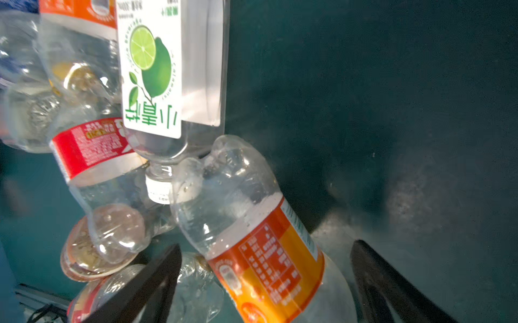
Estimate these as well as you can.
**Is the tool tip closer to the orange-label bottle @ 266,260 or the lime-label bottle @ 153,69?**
orange-label bottle

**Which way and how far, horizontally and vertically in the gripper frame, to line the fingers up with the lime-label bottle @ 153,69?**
6.1 cm to the left; 7.9 cm up

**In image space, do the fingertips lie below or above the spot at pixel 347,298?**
above

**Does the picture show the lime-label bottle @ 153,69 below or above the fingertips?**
above

